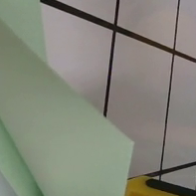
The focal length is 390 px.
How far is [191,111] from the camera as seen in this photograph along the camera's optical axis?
38.2 centimetres

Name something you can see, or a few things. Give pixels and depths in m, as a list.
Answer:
- paper plane (13, 69): 0.126 m

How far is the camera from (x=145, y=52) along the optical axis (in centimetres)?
28.4

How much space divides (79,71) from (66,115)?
8.5cm

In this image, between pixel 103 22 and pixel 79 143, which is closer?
pixel 79 143

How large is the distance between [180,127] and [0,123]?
224 mm

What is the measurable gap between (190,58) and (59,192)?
0.793 ft

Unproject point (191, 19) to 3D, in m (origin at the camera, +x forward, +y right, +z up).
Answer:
(0.359, 0.085, 0.072)

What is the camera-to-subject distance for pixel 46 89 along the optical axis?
0.128m

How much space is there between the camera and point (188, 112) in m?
0.374

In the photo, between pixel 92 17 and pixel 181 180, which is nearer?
pixel 92 17

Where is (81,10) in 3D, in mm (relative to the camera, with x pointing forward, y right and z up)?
(212, -9, 48)

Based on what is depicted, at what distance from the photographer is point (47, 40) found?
190mm

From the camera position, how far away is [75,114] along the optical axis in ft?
0.434

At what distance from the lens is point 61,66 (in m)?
0.202

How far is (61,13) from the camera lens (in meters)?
0.197

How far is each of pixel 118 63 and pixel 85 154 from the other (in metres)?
0.119
